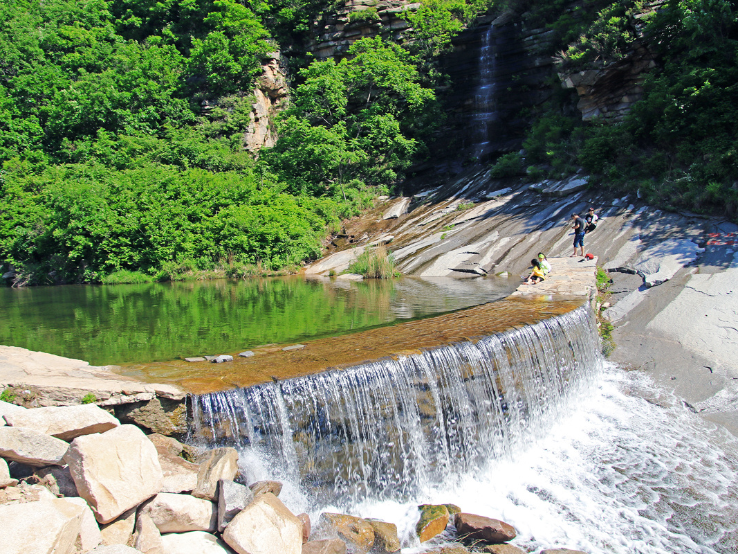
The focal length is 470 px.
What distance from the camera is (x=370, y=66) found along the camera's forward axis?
26.7 meters

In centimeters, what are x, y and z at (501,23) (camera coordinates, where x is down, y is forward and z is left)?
(-1489, 2768, -780)

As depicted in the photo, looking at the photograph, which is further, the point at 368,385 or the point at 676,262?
the point at 676,262

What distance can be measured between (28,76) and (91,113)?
5.68m

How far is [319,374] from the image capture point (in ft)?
18.9

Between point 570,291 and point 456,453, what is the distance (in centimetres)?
606

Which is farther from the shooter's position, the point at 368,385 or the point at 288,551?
the point at 368,385

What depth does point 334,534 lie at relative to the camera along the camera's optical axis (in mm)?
4636

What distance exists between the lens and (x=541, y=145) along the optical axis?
71.6 feet

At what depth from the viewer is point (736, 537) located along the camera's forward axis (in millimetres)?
5101

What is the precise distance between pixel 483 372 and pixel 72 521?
5.24 metres

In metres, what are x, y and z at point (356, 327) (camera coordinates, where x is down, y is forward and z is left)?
(0.96, 8.86, 0.24)

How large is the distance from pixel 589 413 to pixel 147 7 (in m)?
41.3

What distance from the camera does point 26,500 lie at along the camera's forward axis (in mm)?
3419

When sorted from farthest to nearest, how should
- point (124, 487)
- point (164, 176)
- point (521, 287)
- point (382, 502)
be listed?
point (164, 176)
point (521, 287)
point (382, 502)
point (124, 487)

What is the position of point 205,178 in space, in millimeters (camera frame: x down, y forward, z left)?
(-4683, 22232, 7766)

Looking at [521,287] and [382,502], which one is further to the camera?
[521,287]

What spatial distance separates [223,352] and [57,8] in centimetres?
4140

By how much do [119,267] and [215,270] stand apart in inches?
180

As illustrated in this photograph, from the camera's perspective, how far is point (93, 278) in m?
21.2

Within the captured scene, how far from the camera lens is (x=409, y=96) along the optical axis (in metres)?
27.2

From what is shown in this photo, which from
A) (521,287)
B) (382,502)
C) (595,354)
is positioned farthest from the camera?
(521,287)

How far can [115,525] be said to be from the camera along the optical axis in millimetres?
3596
